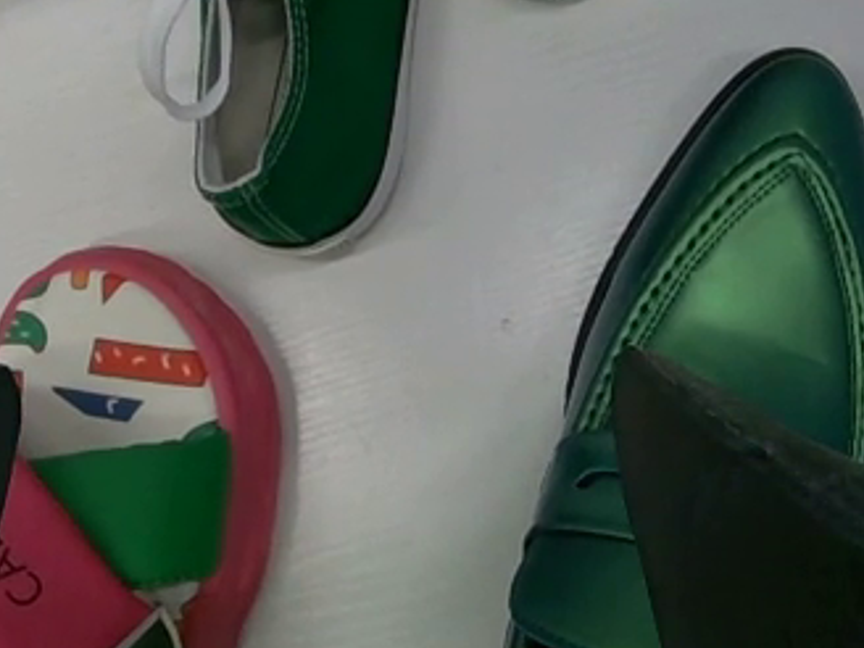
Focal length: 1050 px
After a vertical flip (top swapped with bottom), which half of the image would the flip-flop near <135, 541> be in, left or right?
Answer:
left
Hooking the dark teal slip-on near <749, 272> and towing it leftward across the picture would take it which way, toward the centre or away from the centre?
Answer:
toward the centre
To extend this photo's scene beyond the gripper, continuing away from the dark teal slip-on near <749, 272>, should I add canvas on the right or left edge?
Answer:
left
